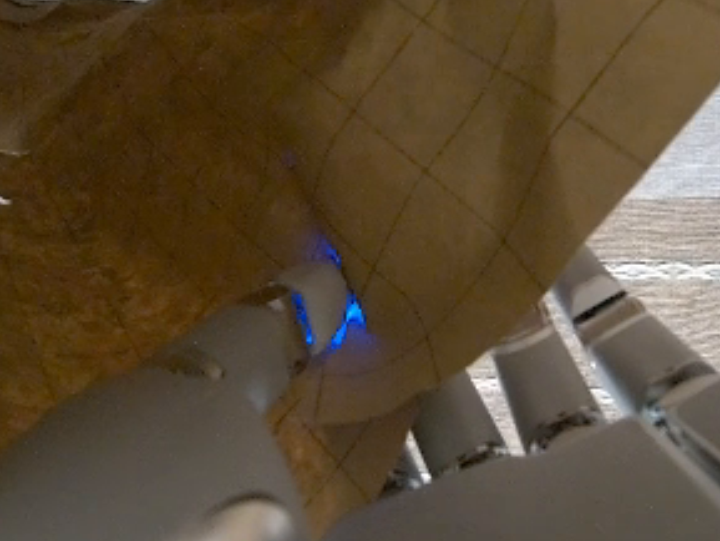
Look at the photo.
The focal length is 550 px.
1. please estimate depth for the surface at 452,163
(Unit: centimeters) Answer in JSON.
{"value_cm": 12.2}
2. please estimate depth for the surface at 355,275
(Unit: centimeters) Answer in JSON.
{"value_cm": 13.6}
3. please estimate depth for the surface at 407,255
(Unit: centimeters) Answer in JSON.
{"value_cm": 12.7}
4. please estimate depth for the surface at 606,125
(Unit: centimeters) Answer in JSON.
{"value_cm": 10.5}
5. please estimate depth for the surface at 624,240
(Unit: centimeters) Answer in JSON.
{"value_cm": 42.6}
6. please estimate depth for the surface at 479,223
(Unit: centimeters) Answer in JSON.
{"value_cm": 11.8}
